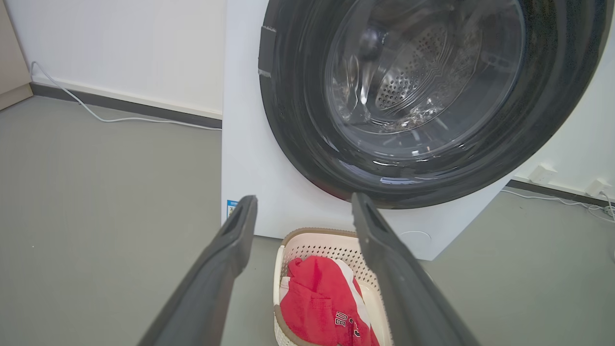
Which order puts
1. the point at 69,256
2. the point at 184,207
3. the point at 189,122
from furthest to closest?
the point at 189,122
the point at 184,207
the point at 69,256

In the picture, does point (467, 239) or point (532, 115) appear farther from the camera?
point (467, 239)

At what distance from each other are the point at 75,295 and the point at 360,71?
65.2 centimetres

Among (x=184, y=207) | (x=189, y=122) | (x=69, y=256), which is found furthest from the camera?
(x=189, y=122)

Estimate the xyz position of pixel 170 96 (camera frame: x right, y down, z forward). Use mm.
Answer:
(-591, -331, 997)

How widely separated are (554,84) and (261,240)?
629mm

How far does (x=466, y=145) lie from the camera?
0.412m

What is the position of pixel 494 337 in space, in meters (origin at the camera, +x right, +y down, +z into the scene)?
(0.423, 0.373, 0.517)

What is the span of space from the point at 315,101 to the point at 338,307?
1.166 feet

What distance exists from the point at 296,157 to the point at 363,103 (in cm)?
15.0

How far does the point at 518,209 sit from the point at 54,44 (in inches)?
75.93

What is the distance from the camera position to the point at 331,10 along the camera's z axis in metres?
0.302

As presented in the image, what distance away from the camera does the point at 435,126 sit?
1.402ft

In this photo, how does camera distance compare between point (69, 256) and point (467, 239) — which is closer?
point (69, 256)

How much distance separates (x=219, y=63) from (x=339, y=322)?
92.8 cm

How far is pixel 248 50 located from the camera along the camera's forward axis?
0.336 meters

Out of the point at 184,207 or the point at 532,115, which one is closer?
the point at 532,115

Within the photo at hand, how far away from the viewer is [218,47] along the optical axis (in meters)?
0.864

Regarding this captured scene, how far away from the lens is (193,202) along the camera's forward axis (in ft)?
2.140

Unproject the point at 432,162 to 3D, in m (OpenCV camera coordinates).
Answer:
(0.228, -0.019, 0.428)

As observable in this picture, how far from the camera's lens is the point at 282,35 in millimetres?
307

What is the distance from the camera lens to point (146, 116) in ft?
3.274

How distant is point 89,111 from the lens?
0.875 meters
